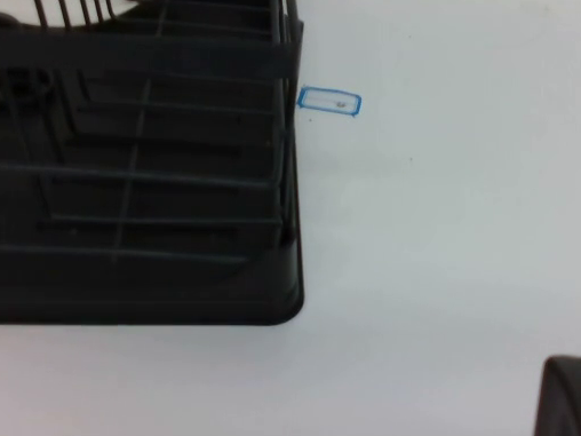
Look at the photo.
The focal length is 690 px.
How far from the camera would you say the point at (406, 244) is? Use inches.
13.2
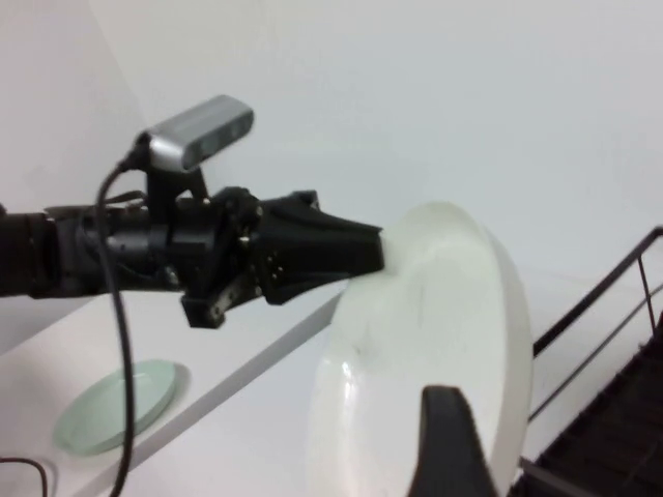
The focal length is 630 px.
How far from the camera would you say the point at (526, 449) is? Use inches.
21.0
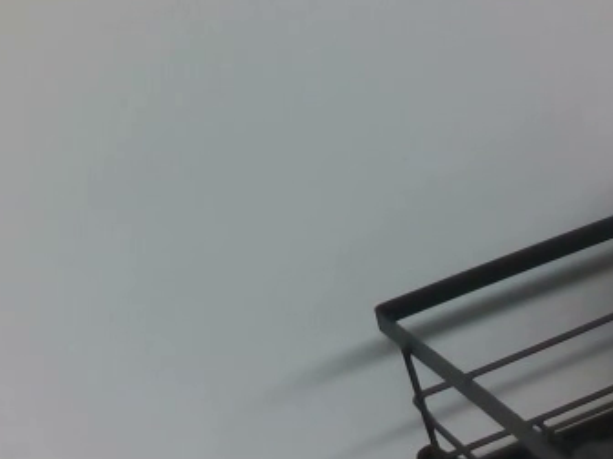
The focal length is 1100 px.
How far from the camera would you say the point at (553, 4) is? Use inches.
22.9
